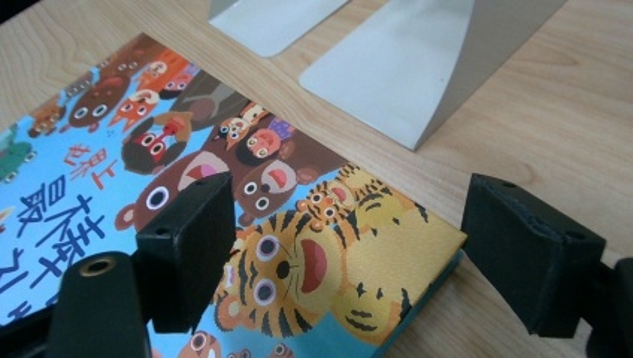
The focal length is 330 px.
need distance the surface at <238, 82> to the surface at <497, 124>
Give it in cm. Approximately 14.0 cm.
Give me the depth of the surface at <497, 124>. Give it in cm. Approximately 13.3 cm.
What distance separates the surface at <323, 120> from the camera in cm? Approximately 15.9 cm.
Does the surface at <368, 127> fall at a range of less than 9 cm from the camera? No.
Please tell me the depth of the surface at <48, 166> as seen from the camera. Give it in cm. Approximately 18.2 cm.
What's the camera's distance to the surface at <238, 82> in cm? Approximately 19.4 cm.
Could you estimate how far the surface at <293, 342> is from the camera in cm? Approximately 9.8 cm.
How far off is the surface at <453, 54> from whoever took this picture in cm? Approximately 16.0 cm.
